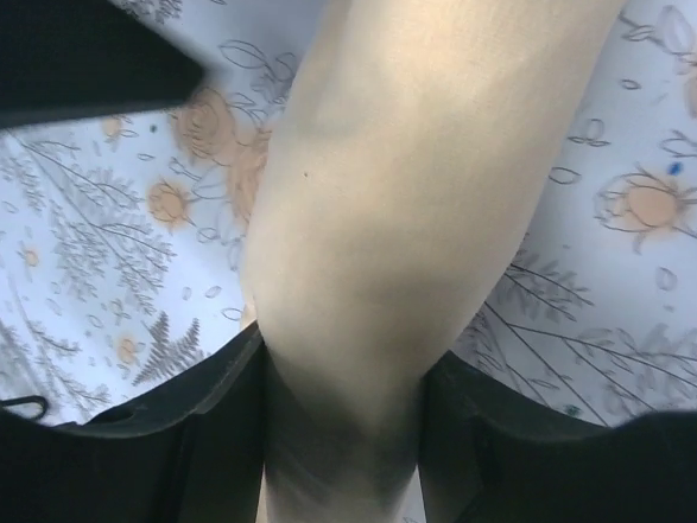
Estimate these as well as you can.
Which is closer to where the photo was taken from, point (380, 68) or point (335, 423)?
point (380, 68)

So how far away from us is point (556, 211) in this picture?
5.3 inches

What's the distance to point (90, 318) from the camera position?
9.2 inches

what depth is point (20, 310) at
10.2 inches

